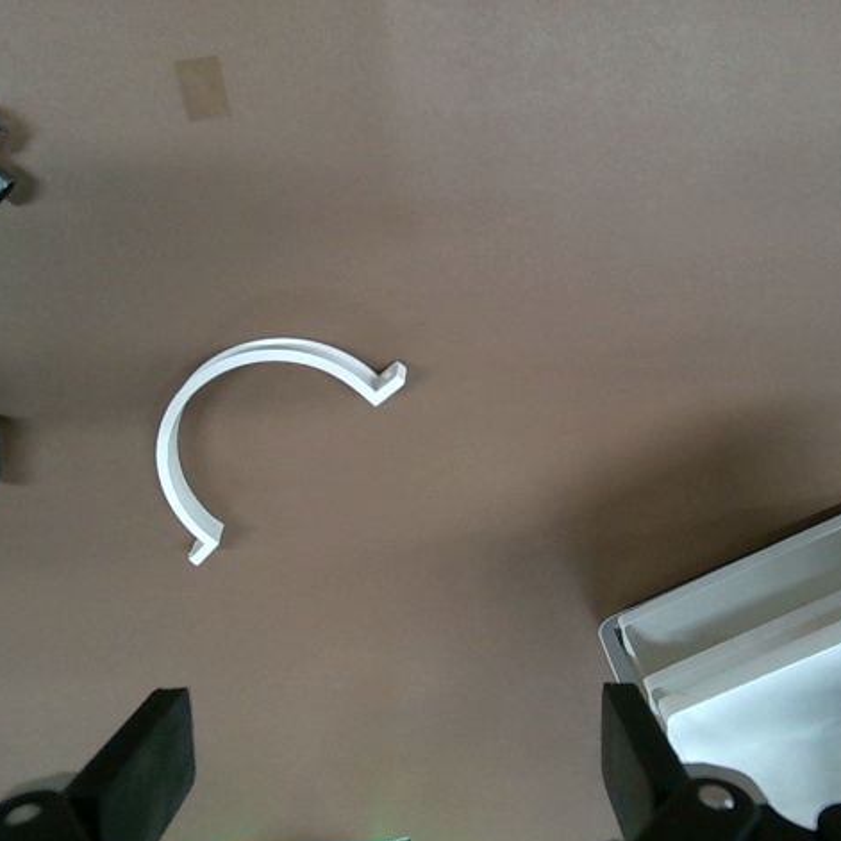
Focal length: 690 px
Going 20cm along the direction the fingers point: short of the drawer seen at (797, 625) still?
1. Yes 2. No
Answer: 1.
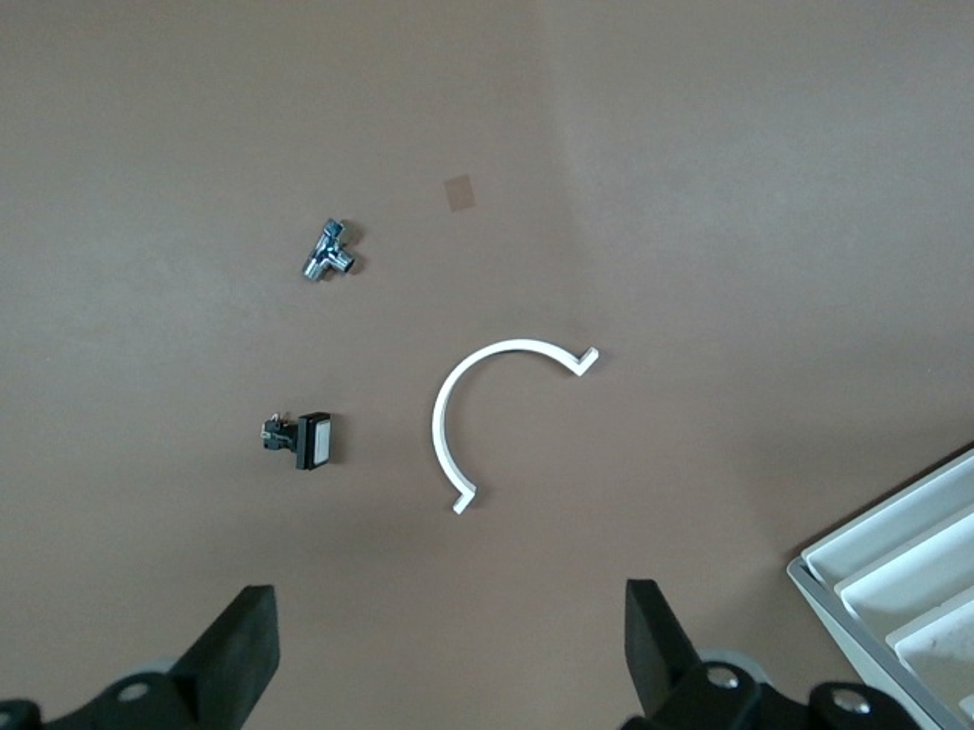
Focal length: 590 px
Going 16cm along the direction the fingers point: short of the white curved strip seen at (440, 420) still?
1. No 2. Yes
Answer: 2.
